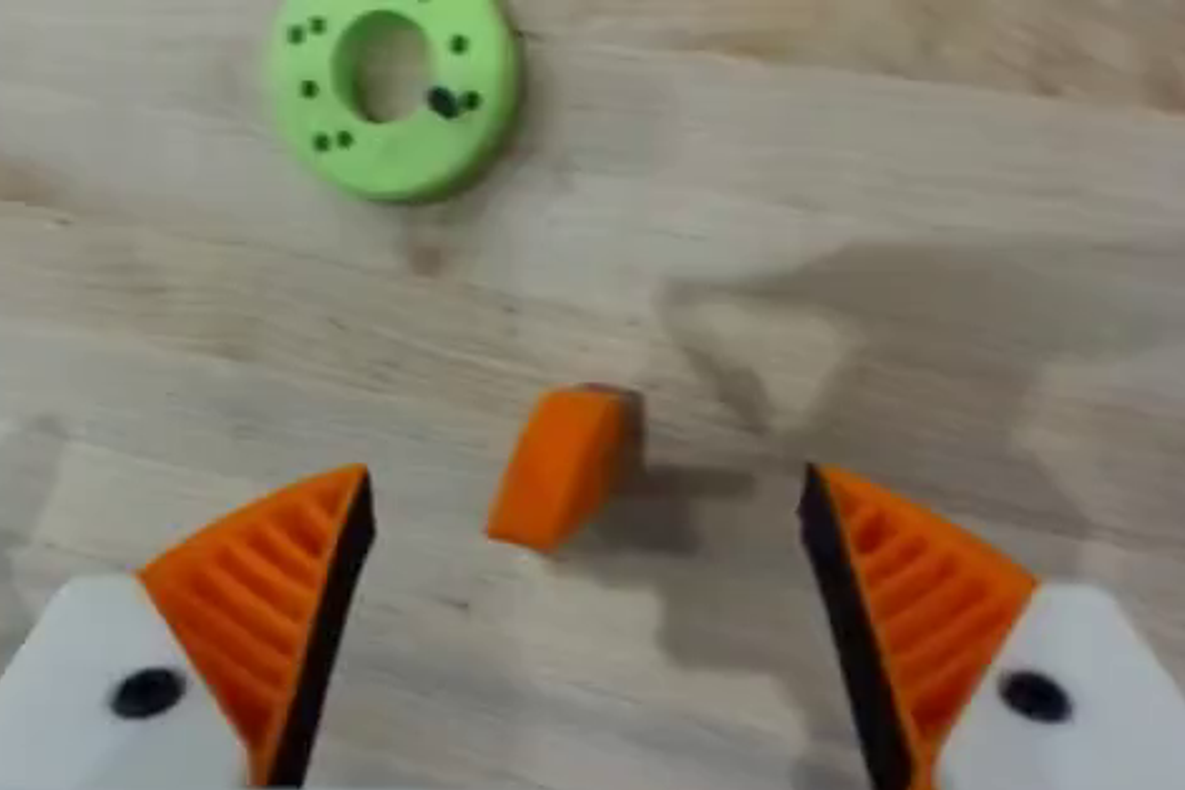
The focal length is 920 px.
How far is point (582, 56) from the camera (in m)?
0.325
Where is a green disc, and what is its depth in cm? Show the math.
Pixel: (408, 159)
Edges: (272, 100), (517, 100)
Apparent size = 517 - 272 = 245 px
Physical size: about 8.9 cm
Distance = focal length * physical size / apparent size = 920 * 8.9 / 245 = 33.4 cm
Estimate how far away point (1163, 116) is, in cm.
29.0
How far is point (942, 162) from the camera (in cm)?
30.4
